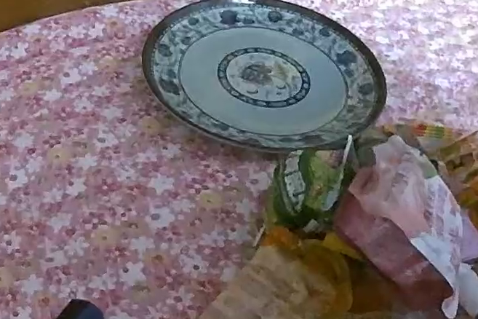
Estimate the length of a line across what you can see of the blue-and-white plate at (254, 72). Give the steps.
Physical size ≈ 17.4 cm
Edges: (143, 54), (386, 93)
Apparent size = √((386 - 143)² + (93 - 54)²) = 246 px
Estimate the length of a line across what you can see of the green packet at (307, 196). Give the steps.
Physical size ≈ 4.2 cm
Edges: (301, 231), (316, 149)
Apparent size = √((316 - 301)² + (231 - 149)²) = 83 px
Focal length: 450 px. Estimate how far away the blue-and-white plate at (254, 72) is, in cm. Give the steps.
Distance = focal length × physical size / apparent size = 450 × 17.4 / 246 = 31.8 cm
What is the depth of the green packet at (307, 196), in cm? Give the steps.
Distance = focal length × physical size / apparent size = 450 × 4.2 / 83 = 22.8 cm
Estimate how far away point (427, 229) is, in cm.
18.2
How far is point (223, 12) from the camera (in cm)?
35.0
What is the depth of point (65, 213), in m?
0.22
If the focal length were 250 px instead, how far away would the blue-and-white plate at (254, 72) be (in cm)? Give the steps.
Distance = focal length × physical size / apparent size = 250 × 17.4 / 246 = 17.7 cm
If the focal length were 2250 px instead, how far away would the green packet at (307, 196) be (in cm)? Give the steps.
Distance = focal length × physical size / apparent size = 2250 × 4.2 / 83 = 113.9 cm
